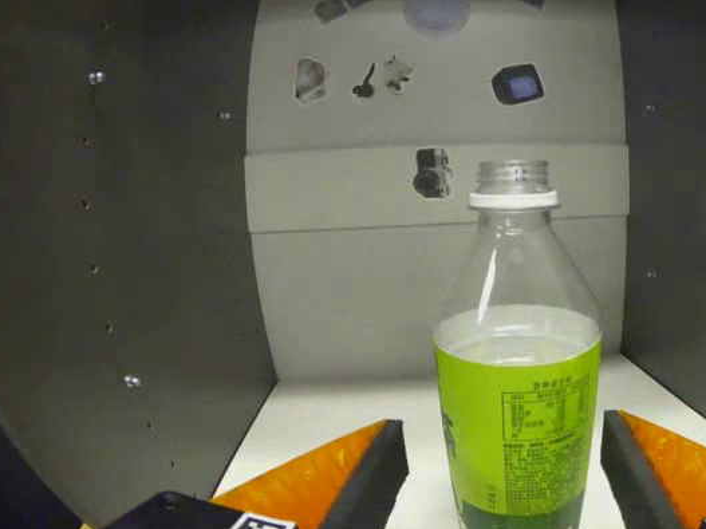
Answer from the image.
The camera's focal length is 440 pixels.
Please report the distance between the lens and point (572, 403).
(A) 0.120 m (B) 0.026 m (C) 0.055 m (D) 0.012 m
(A) 0.120 m
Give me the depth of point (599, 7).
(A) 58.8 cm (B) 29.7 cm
(B) 29.7 cm
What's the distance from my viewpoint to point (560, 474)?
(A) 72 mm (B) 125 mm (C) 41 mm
(B) 125 mm
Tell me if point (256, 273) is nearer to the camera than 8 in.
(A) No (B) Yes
(A) No
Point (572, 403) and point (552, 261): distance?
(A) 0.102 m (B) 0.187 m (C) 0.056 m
(C) 0.056 m
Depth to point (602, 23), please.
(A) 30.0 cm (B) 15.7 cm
(A) 30.0 cm
